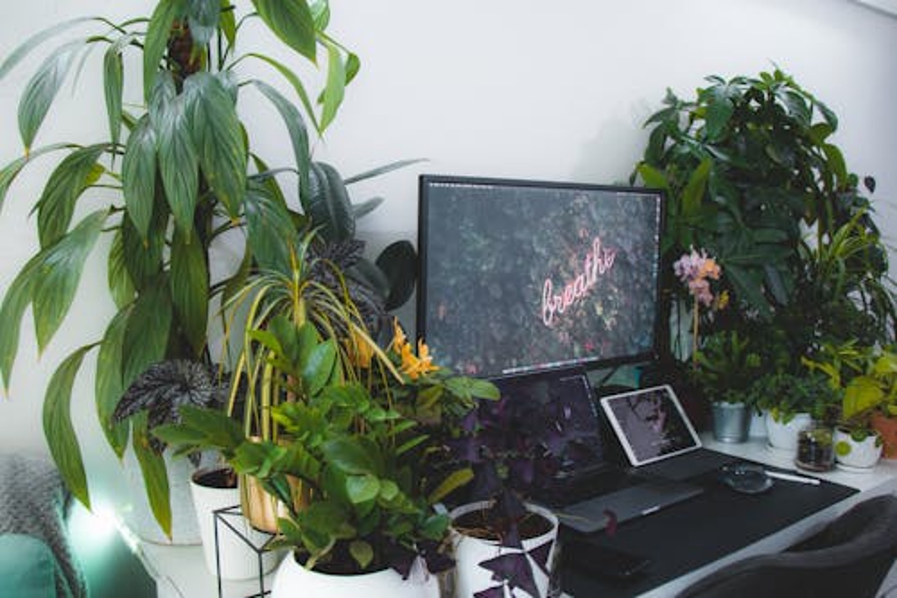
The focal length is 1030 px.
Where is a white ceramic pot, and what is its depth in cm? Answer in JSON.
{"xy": [228, 537], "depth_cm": 154.4}
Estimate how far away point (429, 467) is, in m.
1.457
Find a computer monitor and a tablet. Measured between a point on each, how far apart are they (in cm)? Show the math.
Computer monitor: pixel (537, 273), depth ≈ 200.9 cm
Tablet: pixel (650, 424), depth ≈ 217.2 cm
Difference in the image plane ≈ 40.3 cm
Depth difference = 217.2 - 200.9 = 16.3 cm
Total distance = √(difference in the image plane² + depth difference²) = √(40.3² + 16.3²) = 43.5 cm
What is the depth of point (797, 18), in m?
2.890
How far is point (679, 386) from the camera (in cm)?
231.0
